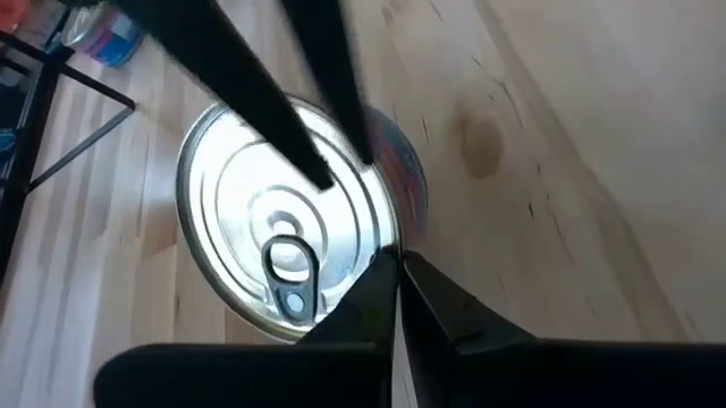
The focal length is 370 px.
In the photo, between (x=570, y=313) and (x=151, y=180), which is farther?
(x=151, y=180)

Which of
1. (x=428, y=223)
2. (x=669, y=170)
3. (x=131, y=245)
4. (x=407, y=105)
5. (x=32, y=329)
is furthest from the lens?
(x=32, y=329)

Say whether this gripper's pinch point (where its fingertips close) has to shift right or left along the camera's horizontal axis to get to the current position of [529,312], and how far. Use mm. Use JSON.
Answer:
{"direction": "right", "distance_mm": 46}

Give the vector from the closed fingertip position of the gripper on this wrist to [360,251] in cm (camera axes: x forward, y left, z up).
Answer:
(0.8, 1.2, 0.5)

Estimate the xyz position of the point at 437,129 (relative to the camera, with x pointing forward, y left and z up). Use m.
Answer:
(0.168, -0.033, 0.036)

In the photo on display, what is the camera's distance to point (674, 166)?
0.388 feet

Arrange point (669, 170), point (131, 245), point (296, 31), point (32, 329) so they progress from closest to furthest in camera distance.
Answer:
point (296, 31) → point (669, 170) → point (131, 245) → point (32, 329)

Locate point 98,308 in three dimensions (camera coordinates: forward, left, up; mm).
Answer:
(264, 194, -74)

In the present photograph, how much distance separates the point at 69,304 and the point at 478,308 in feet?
1.112

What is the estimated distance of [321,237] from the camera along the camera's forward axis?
0.122m

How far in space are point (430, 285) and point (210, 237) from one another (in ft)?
0.293

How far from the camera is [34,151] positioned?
0.440m

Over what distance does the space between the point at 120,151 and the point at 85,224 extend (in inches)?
2.79

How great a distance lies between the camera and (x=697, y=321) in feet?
0.341

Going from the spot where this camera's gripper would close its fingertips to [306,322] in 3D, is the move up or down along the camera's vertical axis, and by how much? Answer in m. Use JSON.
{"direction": "down", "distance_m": 0.020}

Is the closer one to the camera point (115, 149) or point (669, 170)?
point (669, 170)

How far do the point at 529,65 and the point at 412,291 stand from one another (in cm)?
12.3

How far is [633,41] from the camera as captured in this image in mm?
137

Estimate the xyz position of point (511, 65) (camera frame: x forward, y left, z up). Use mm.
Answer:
(160, -64, 62)

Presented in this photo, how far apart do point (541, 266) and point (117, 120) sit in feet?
1.272

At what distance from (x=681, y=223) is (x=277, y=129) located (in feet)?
0.407

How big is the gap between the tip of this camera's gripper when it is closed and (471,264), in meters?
0.044

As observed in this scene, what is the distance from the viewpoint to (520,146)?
5.76 inches

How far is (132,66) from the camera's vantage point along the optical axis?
1.247 ft

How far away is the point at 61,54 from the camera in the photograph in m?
0.499

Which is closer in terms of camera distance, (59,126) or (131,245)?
(131,245)

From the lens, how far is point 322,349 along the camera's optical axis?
0.035 m
